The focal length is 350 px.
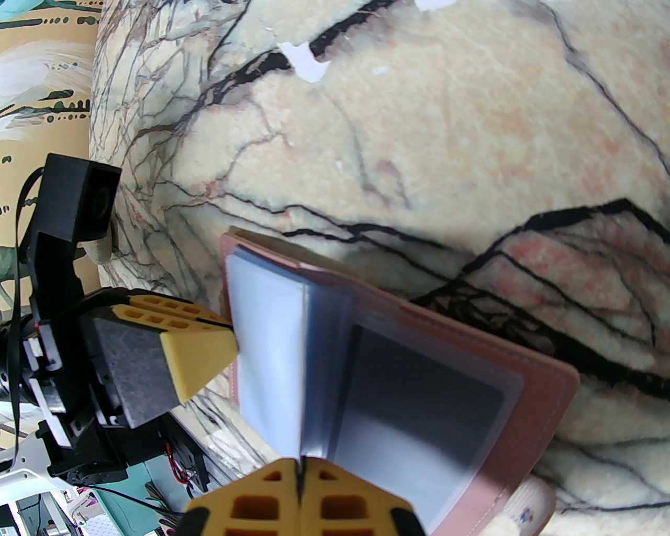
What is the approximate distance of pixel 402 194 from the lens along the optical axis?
0.099 metres

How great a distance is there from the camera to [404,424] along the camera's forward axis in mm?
102

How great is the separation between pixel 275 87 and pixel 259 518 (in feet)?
0.484

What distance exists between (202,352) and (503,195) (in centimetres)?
13.6

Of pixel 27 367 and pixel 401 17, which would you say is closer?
pixel 401 17

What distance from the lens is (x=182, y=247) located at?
21.8 cm

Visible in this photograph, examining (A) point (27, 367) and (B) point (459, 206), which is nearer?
(B) point (459, 206)

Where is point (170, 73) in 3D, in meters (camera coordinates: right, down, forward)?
(-0.091, -0.135, 0.199)

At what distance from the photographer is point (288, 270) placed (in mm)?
136

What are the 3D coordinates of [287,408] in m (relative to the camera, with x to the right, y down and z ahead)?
(-0.007, 0.061, 0.147)

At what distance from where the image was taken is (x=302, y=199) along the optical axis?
0.130 meters

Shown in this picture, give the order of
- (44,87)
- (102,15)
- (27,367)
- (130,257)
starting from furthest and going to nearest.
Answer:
(44,87) → (102,15) → (130,257) → (27,367)

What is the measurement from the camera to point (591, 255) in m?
0.061

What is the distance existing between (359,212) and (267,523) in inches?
3.65

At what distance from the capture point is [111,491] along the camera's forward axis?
0.864 ft

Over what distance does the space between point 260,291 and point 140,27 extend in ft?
0.952

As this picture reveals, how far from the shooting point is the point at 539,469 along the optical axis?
0.074 meters

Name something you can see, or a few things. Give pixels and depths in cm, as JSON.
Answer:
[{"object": "dark card", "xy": [419, 387], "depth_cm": 9.6}]
